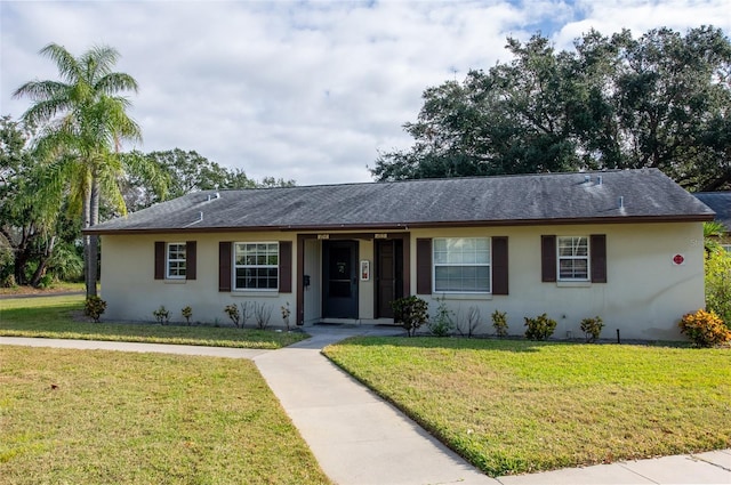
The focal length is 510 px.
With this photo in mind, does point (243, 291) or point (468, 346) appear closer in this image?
point (468, 346)

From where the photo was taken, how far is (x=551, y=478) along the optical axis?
400cm

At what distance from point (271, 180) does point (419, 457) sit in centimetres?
5077

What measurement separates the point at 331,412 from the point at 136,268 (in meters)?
10.4

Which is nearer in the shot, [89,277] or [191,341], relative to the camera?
[191,341]

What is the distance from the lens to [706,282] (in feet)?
37.5

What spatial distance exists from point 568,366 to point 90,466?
6.38 m

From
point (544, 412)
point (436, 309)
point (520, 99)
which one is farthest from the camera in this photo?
point (520, 99)

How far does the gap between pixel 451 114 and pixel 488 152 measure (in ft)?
9.28

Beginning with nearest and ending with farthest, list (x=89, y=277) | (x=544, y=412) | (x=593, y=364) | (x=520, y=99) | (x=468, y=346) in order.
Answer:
1. (x=544, y=412)
2. (x=593, y=364)
3. (x=468, y=346)
4. (x=89, y=277)
5. (x=520, y=99)

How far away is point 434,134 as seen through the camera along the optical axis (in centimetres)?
2938

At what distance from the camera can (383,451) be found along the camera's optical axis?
4.65 meters

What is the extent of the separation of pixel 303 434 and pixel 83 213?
546 inches

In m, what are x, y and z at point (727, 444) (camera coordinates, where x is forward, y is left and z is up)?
(4.66, -3.27, -1.83)

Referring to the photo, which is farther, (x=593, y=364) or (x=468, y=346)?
(x=468, y=346)

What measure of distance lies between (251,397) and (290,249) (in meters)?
6.93

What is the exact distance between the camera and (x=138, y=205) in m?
39.8

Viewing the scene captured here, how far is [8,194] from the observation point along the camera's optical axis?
2839 cm

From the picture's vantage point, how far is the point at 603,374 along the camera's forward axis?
7219mm

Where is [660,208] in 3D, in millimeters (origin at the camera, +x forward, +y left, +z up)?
(10703, -6141, 713)

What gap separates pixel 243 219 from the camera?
44.3 feet

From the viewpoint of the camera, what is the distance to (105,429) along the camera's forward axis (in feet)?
16.6

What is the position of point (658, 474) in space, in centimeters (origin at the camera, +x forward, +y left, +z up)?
(407, -232, -184)
